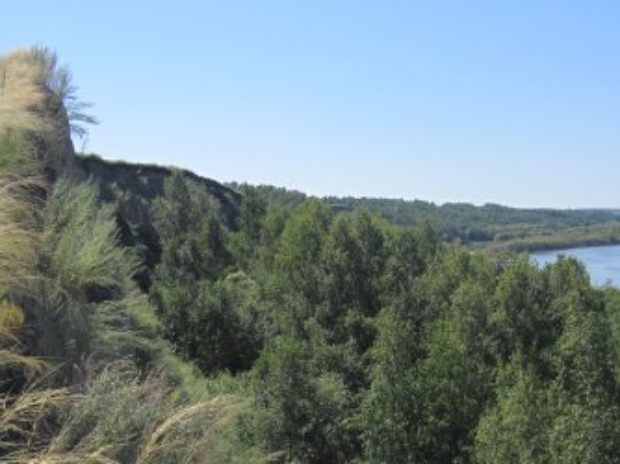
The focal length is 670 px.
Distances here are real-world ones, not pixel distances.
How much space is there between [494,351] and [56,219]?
22.6 m

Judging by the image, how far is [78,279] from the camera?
21.2 feet

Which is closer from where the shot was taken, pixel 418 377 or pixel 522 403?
pixel 522 403

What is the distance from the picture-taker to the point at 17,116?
9.81 m

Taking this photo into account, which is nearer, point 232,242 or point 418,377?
point 418,377

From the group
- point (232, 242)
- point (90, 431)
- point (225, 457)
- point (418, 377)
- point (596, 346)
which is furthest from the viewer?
point (232, 242)

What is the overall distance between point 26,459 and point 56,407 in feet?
3.74

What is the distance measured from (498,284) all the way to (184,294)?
14.0 meters

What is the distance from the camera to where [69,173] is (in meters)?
11.5

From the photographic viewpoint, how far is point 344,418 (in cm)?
2046

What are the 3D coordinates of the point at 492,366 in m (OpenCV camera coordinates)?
(7.15, 5.29, 26.21)

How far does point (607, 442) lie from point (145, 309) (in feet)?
29.9

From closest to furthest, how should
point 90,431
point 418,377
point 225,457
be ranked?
point 90,431 < point 225,457 < point 418,377

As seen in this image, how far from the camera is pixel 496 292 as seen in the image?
29230mm

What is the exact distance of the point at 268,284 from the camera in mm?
32716

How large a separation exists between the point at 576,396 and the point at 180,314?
51.5 feet

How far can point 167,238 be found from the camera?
116 ft

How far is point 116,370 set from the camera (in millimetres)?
5116

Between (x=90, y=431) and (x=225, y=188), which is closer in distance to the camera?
(x=90, y=431)

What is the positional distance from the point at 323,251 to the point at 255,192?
18124 mm

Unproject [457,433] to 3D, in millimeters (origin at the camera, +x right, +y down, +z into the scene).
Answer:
(4291, 5883, 19416)

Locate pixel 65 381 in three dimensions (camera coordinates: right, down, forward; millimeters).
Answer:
(-1813, 1113, 4910)

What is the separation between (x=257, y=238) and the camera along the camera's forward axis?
45.9 meters
